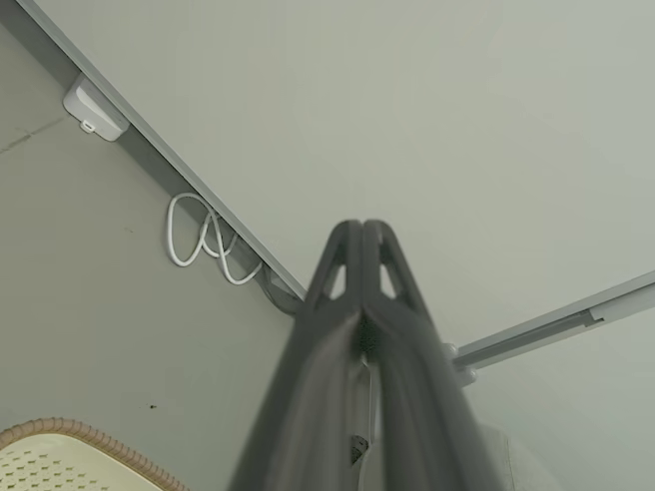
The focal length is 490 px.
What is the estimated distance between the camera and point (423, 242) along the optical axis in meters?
0.81

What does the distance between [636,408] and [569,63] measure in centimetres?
75.1

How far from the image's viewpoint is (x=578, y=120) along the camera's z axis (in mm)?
646

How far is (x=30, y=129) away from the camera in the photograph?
2.255ft

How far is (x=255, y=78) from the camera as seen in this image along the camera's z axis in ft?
2.26

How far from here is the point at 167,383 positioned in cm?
69.6

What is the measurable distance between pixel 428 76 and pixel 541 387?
0.69m

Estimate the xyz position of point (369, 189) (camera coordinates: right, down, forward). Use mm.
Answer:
(69, -90, 768)

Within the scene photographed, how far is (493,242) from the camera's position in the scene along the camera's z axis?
2.592 feet

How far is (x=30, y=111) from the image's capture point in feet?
2.28

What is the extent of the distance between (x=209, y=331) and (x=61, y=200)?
28.6 centimetres

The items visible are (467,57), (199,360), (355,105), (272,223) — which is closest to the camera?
(467,57)

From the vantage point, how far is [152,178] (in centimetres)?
83.8

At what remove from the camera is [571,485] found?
1145 millimetres

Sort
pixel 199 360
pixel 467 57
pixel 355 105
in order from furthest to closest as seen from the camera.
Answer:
pixel 199 360 > pixel 355 105 > pixel 467 57

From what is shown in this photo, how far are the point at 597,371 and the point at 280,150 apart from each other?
74.1 centimetres

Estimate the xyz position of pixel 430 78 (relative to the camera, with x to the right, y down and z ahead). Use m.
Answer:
(0.143, -0.232, 0.647)

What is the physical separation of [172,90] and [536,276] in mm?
662

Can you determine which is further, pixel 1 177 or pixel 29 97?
pixel 29 97

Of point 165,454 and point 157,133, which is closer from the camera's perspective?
point 165,454

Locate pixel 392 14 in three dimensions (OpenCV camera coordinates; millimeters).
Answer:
(85, -302, 606)

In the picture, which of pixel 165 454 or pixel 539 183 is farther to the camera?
pixel 539 183

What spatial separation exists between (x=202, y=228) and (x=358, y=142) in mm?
332
